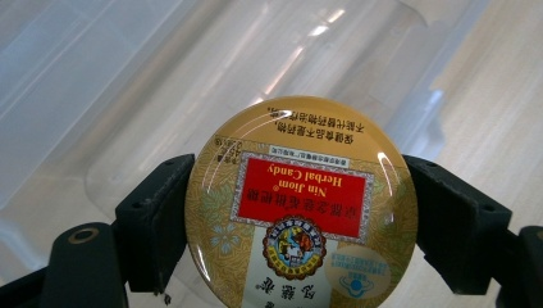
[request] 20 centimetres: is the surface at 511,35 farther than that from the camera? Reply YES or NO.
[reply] YES.
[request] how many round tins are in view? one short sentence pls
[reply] There is one round tin in view.
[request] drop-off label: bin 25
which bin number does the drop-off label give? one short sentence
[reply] The drop-off label gives bin 25.
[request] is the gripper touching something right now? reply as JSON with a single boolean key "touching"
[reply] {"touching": true}
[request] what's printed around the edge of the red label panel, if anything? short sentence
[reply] The red panel has a pale decorative patterned border around it.
